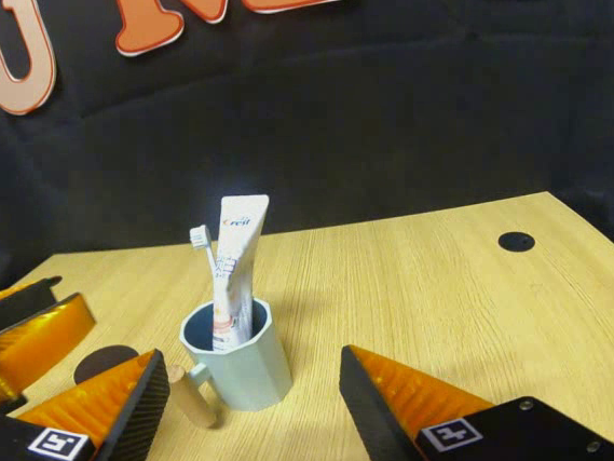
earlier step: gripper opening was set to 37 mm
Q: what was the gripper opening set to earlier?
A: it was set to 37 mm.
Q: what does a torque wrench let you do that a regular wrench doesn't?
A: it lets you tighten a bolt to a specific torque.
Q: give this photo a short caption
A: brushing supplies in a cup on a desk
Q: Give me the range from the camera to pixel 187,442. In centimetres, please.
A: ~23.7 cm
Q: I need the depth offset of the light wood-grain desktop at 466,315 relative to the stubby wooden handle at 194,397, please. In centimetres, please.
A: ~10.7 cm
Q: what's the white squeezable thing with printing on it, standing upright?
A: a tube of toothpaste
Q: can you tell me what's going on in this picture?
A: a gripper with orange fingers is over a light wood table, near a pale blue-grey mug holding a toothbrush and a toothpaste tube, with a black cloth behind.
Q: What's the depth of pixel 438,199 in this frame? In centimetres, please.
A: ~54.3 cm
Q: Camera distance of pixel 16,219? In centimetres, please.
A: ~65.2 cm
